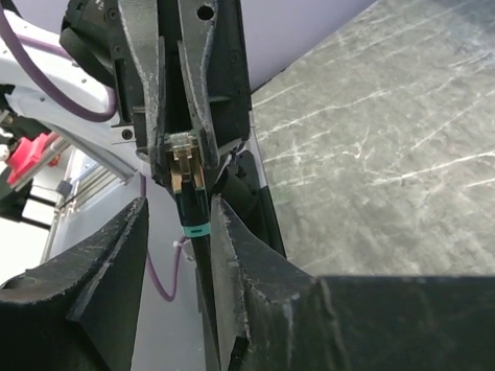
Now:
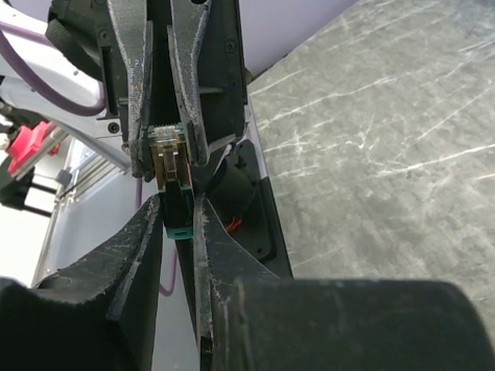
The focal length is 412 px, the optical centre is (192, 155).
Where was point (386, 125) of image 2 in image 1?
[381, 136]
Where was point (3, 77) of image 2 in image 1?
[14, 87]
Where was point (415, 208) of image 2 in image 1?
[409, 214]
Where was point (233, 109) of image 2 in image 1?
[238, 115]
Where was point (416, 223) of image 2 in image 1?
[410, 228]
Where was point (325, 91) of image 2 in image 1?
[322, 104]
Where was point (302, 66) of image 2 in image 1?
[300, 80]
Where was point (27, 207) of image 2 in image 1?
[25, 219]
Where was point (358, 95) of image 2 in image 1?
[354, 108]
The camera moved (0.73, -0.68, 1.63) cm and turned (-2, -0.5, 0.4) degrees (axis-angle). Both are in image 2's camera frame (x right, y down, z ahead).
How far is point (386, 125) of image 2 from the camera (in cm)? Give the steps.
Match in image 1: (381, 136)
Lens distortion: small
With the camera's turn undone = (381, 136) rotated by (2, 0.5, -0.4) degrees = (386, 120)
Parallax in y = 120 − 125 = -5 px, too small to triangulate
Depth by eye ≈ 44.3 cm
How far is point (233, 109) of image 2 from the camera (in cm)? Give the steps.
Match in image 1: (238, 115)
Lens distortion: small
With the camera's turn undone = (238, 115) rotated by (2, 0.5, -0.4) degrees = (242, 100)
Parallax in x = 242 − 233 = 9 px, too small to triangulate
Depth by eye ≈ 19.5 cm
